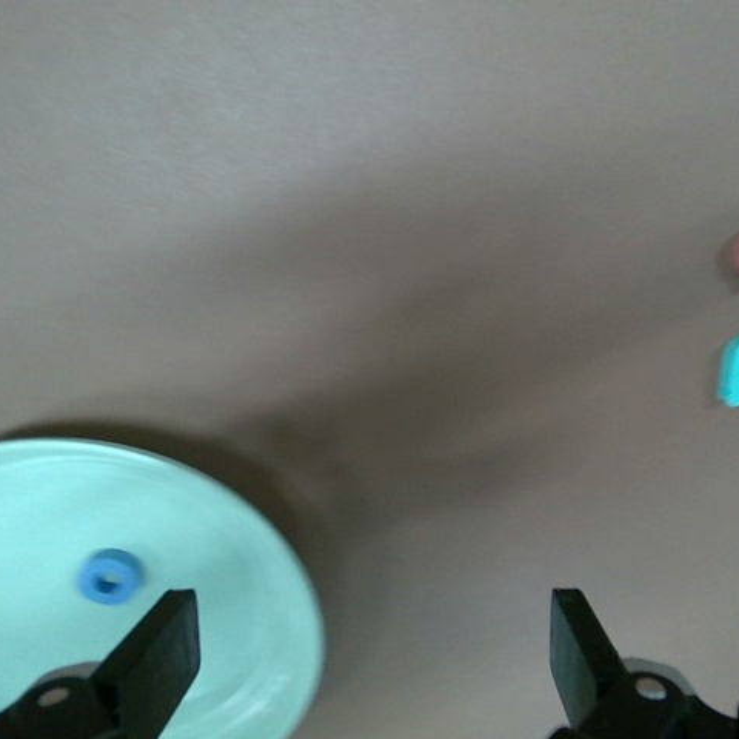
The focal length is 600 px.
How much approach distance remains between the fingertips and the green plate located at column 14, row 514? Reply in plain English.
Roughly 3.2 inches ahead of the tips.

How far left or right should I steer the arm to line up with the green plate? Reply in plain English.
Around 6.1 inches to the left.

